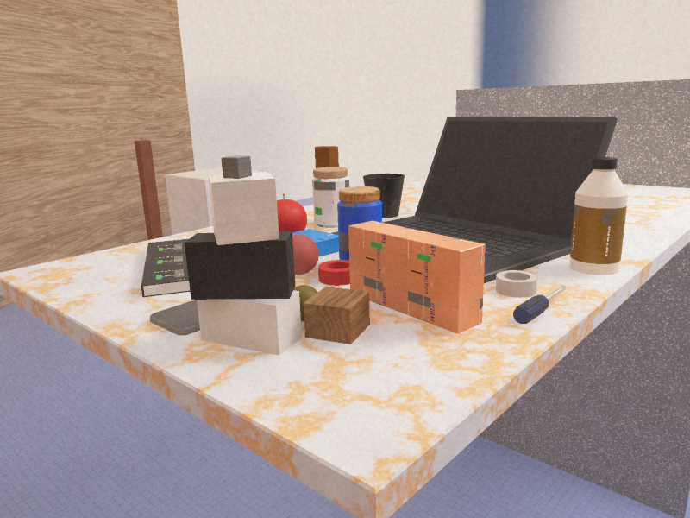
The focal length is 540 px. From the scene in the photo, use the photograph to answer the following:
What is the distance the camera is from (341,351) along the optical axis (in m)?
0.524

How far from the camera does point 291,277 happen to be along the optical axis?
0.538 meters

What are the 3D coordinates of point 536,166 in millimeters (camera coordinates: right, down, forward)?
(317, -153, 897)

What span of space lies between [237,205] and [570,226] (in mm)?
552

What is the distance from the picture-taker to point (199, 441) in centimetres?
196.4

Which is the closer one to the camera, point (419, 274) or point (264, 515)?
point (419, 274)

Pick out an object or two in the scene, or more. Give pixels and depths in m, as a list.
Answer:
- cup (387, 191): 1.091 m
- block (336, 314): 0.536 m
- box (419, 273): 0.579 m

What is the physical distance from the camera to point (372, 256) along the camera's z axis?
0.634 meters

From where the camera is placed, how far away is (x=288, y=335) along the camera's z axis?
0.533m

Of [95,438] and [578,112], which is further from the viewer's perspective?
[95,438]

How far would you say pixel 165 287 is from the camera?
70.1cm

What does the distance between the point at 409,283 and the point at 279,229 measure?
384 millimetres

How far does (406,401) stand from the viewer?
0.433m

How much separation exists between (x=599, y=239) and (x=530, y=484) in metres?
1.246

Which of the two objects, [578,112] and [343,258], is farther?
[578,112]

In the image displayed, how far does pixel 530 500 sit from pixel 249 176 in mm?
1510

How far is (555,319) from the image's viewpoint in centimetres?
58.1

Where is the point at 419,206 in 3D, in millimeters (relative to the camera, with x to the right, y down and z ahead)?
(147, -103, 1070)
